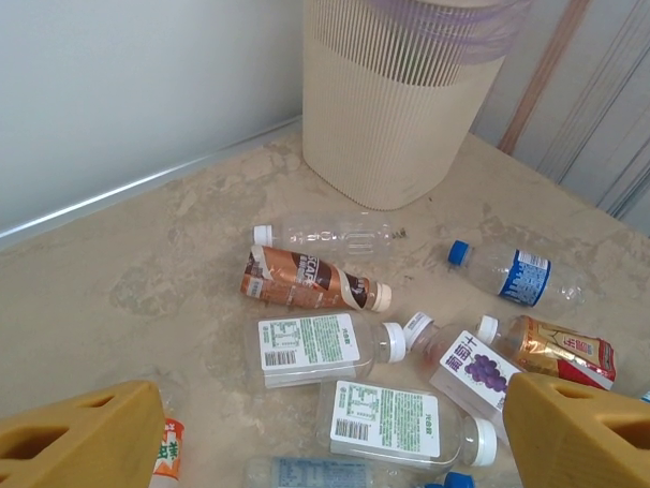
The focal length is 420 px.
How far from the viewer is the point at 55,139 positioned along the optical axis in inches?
21.78

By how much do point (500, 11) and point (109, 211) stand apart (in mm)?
508

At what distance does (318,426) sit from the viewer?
1.186 feet

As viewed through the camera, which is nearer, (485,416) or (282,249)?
(485,416)

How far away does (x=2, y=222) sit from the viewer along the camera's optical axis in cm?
57.3

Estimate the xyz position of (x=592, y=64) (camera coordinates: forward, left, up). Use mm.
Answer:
(645, -419, 281)

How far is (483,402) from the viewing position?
38.5 cm

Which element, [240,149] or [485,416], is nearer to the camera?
[485,416]

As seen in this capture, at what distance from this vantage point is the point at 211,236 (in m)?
0.53

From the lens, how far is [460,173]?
2.254 feet

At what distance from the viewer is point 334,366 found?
1.282 ft

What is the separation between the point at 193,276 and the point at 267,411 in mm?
182

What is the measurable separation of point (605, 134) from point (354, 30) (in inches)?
19.16

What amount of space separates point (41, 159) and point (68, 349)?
0.954 feet

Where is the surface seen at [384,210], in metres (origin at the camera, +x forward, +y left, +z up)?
(0.604, -0.086, 0.048)

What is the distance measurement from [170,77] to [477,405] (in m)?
0.58

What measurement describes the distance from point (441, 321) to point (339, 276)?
5.33 inches

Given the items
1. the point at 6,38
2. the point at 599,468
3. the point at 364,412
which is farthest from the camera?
the point at 6,38

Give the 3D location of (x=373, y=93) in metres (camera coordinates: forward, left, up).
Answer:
(0.474, -0.056, 0.171)

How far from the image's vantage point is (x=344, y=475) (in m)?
0.32

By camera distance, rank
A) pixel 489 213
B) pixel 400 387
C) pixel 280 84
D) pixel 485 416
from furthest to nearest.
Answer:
pixel 280 84
pixel 489 213
pixel 400 387
pixel 485 416

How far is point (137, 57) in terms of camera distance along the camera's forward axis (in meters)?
0.56

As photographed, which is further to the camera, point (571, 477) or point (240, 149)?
point (240, 149)
